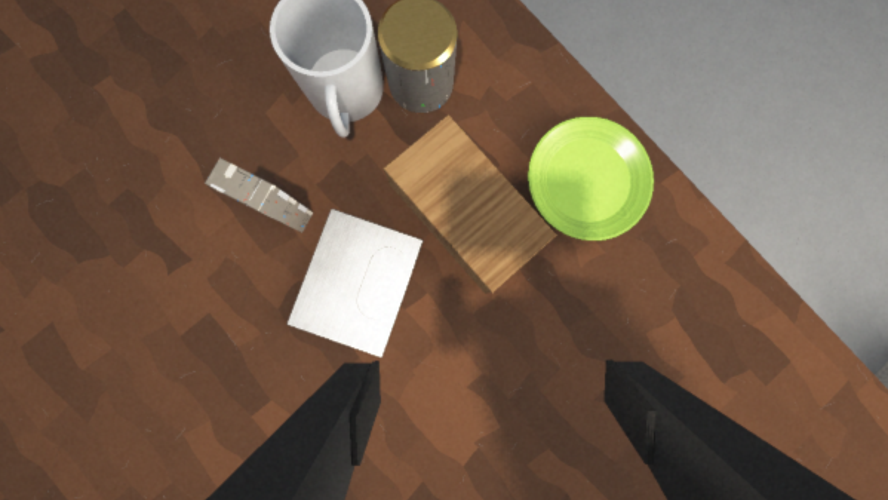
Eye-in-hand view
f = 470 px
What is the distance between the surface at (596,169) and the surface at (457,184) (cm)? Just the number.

18.0

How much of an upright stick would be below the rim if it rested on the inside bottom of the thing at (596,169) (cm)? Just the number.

1.0

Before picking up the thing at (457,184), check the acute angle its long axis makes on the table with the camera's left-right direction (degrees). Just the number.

49

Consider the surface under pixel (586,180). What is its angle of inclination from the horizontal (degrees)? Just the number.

0

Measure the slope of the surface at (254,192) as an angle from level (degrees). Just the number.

0

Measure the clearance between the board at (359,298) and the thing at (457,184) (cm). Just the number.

1.3

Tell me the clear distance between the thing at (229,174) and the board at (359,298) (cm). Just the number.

1.9

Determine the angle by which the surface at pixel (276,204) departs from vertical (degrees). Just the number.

0

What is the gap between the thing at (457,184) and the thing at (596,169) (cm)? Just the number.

1.9

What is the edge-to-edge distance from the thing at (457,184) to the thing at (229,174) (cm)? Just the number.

9.0

